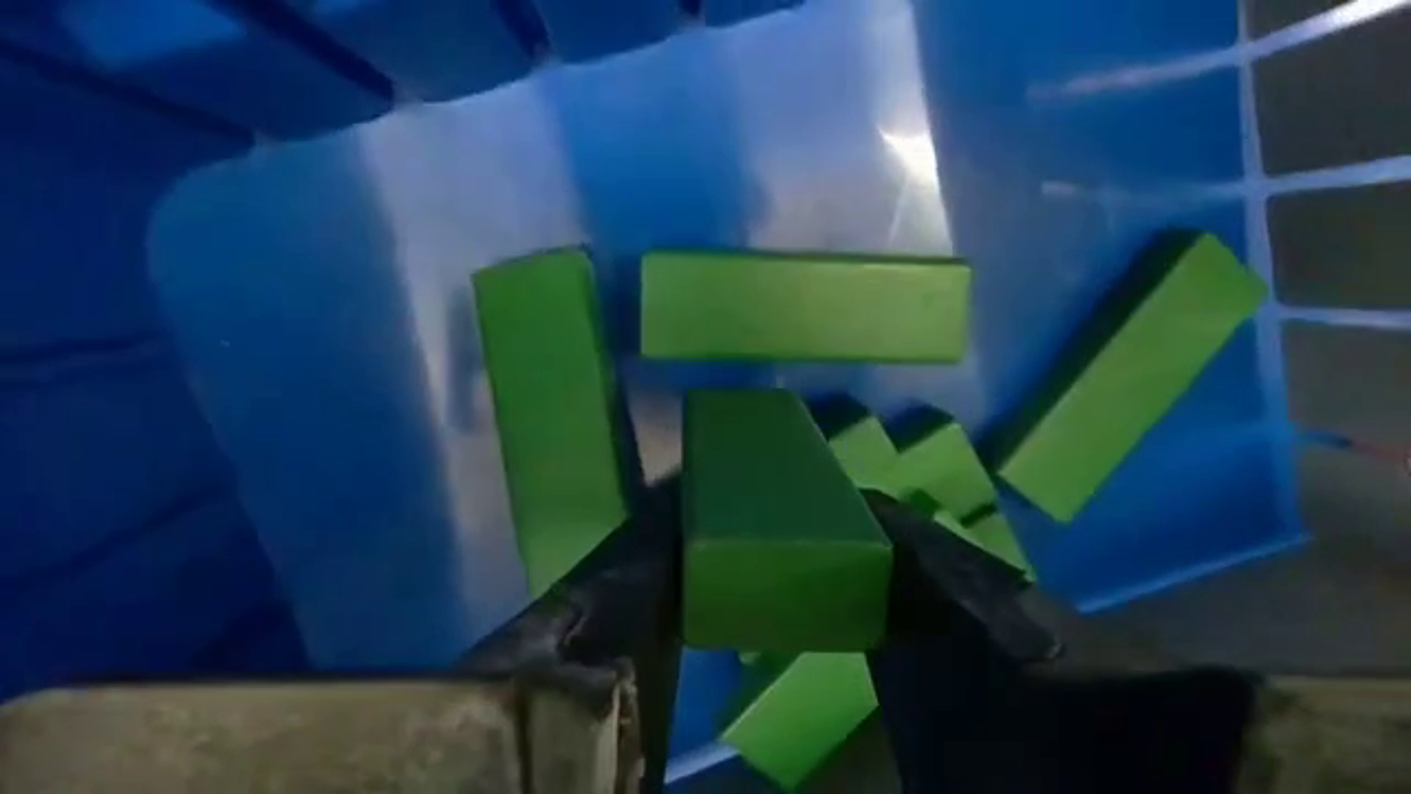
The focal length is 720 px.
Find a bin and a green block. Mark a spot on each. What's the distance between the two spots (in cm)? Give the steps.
Bin: at (281, 157), depth ≈ 15.8 cm
Green block: at (781, 307), depth ≈ 15.4 cm
Difference in the image plane ≈ 11.6 cm
Depth difference = 15.8 - 15.4 = 0.4 cm
Total distance = √(difference in the image plane² + depth difference²) = √(11.6² + 0.4²) = 11.6 cm
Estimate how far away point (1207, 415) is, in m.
0.19
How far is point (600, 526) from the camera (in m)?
0.16
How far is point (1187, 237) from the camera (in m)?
0.17
